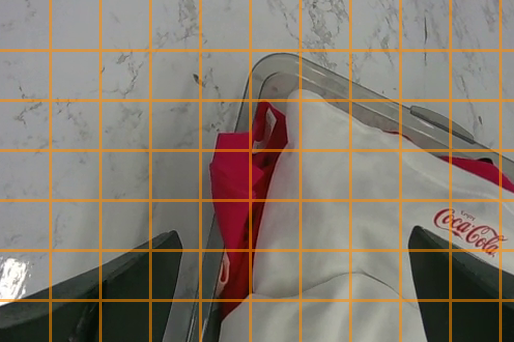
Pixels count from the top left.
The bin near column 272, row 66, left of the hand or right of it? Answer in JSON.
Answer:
{"estimate": "left"}
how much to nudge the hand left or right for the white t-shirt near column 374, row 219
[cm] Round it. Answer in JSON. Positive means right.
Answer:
{"right_cm": 6}
